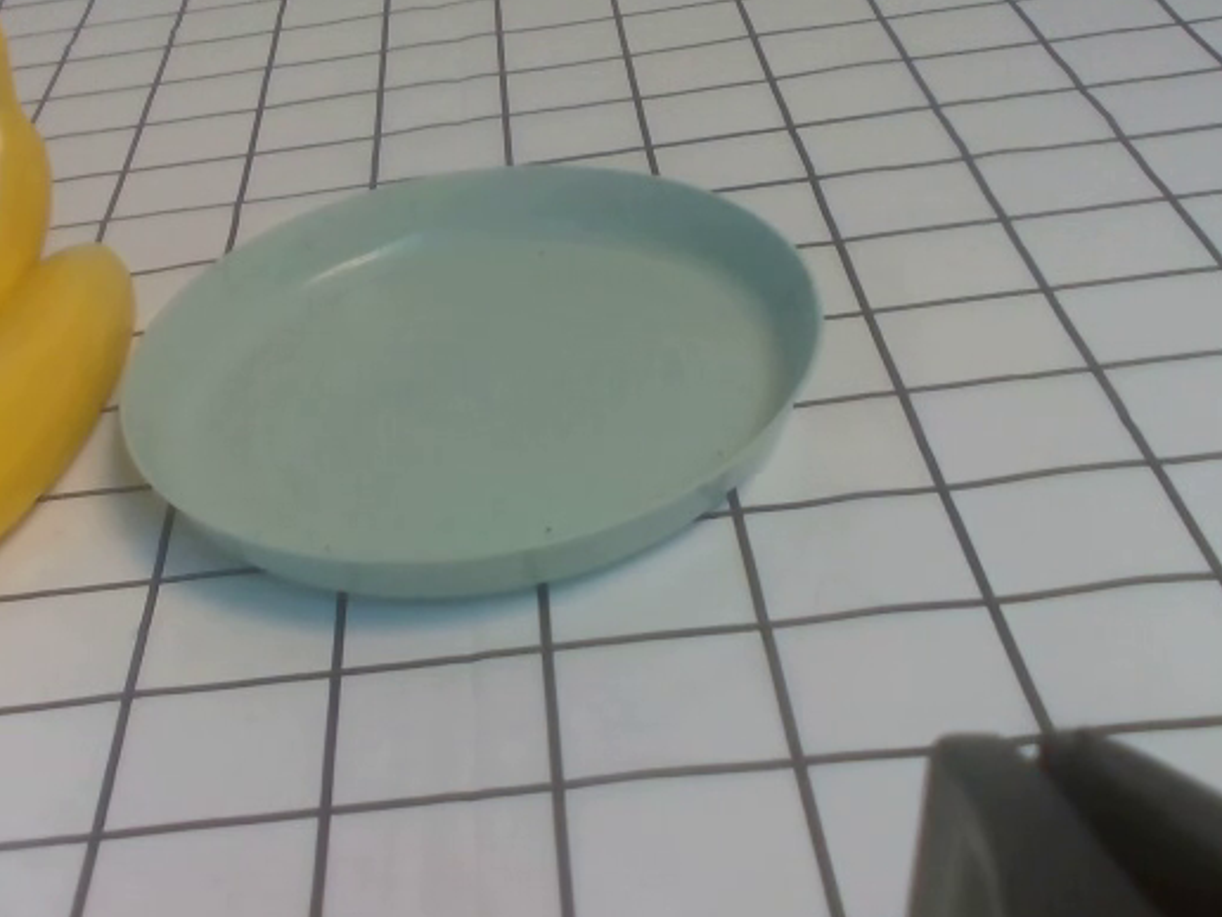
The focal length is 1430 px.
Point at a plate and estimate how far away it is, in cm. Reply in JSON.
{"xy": [481, 382], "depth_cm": 40.0}
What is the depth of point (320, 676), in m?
0.325
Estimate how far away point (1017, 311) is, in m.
0.400
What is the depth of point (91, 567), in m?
0.364
